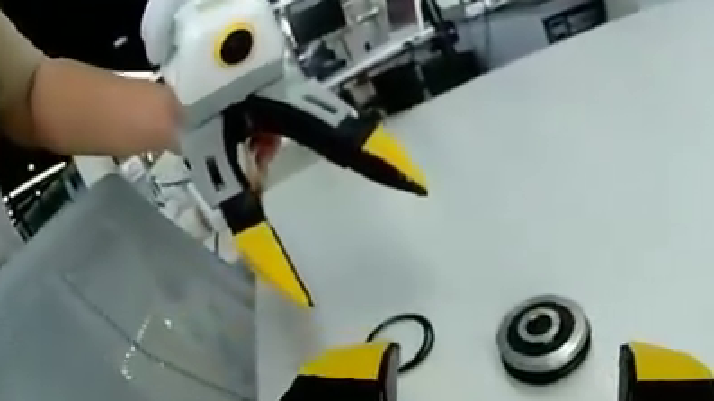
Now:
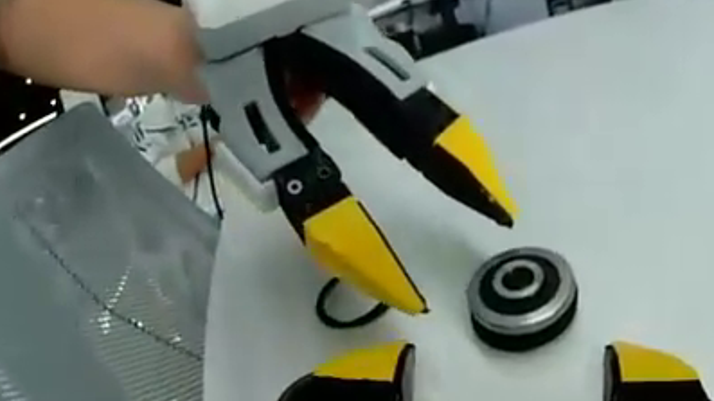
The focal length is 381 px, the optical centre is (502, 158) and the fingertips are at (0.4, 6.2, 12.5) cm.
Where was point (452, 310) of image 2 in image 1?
[483, 351]
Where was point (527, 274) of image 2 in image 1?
[547, 320]
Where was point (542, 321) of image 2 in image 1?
[562, 358]
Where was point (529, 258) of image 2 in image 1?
[547, 305]
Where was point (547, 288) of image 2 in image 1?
[564, 331]
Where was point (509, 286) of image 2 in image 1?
[532, 332]
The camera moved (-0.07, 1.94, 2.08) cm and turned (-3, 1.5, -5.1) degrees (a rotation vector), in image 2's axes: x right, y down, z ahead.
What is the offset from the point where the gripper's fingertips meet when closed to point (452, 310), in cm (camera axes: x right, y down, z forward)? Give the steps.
Same point in image 1: (483, 351)
Lens distortion: too large to triangulate
Depth ~ 15.6 cm
Right of the camera ~ -2.2 cm
Down from the camera ~ 6.6 cm
From the fingertips = (right, down, depth) - fingertips = (-2.2, 6.6, 15.6) - (0.4, 6.2, 12.5) = (-2.6, 0.4, 3.1) cm
Between the fingers? no
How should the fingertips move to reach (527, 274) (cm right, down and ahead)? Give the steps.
Same point in image 1: (547, 320)
Lens distortion: too large to triangulate
Depth ~ 14.1 cm
Right of the camera = (x - centre x) * depth / focal length = (527 - 502) * 14.1 / 381 = 0.9 cm
Down from the camera = (y - centre y) * depth / focal length = (274 - 158) * 14.1 / 381 = 4.3 cm
From the fingertips = (right, down, depth) - fingertips = (0.9, 4.3, 14.1) - (0.4, 6.2, 12.5) = (0.5, -1.9, 1.6) cm
Between the fingers? no
